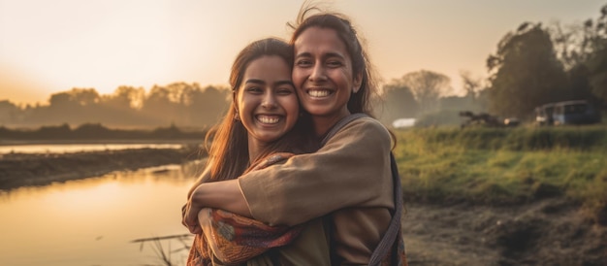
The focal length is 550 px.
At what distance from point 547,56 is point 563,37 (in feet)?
15.4

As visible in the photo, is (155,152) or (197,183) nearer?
(197,183)

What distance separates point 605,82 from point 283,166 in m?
27.5

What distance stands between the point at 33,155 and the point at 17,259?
1007cm

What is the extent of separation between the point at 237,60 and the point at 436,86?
7028cm

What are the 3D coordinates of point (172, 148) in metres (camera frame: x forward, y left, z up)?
(31.23, 7.43, -0.85)

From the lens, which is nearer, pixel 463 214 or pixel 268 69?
pixel 268 69

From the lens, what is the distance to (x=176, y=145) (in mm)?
35906

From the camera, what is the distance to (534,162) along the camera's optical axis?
42.7 ft

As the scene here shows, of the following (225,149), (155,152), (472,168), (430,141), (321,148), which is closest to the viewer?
(321,148)

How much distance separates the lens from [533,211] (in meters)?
9.76

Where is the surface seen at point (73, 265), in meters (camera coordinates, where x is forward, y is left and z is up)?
(8.30, 3.46, -1.99)

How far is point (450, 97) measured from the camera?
236 feet

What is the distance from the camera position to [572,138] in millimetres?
15414

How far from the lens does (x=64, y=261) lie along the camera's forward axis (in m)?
8.63

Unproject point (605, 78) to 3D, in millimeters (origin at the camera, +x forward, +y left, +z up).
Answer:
(25250, -13808, 2505)

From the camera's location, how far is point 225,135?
2.44 m

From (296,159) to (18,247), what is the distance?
952cm

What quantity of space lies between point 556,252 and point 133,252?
656cm

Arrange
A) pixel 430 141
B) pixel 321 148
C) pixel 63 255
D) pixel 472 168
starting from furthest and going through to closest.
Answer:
1. pixel 430 141
2. pixel 472 168
3. pixel 63 255
4. pixel 321 148

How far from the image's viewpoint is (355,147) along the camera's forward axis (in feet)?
6.12

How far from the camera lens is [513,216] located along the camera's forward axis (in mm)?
9695
